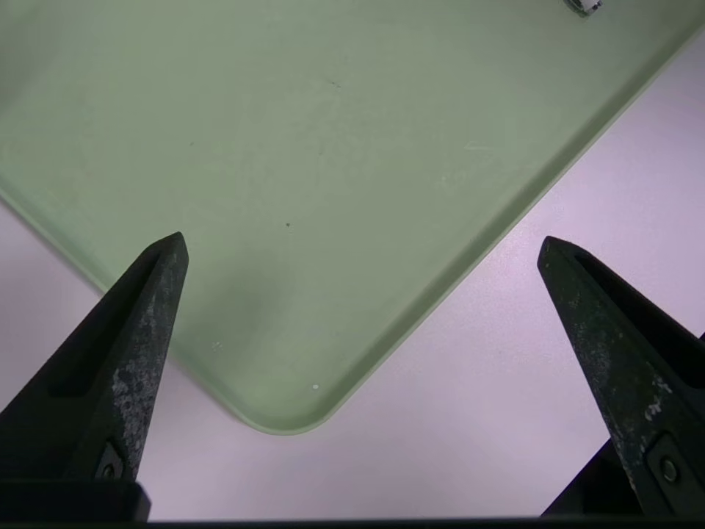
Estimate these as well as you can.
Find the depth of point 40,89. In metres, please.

Maybe 0.228 meters.

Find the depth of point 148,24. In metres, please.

Maybe 0.237 meters.

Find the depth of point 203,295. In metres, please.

Maybe 0.245 meters.

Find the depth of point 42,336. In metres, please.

Maybe 0.234 meters.

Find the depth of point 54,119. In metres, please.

Maybe 0.230 meters.

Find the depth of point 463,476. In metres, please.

Maybe 0.276 meters.

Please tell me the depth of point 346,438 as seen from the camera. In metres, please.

Its depth is about 0.263 meters.

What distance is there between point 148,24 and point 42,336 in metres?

approx 0.169 meters

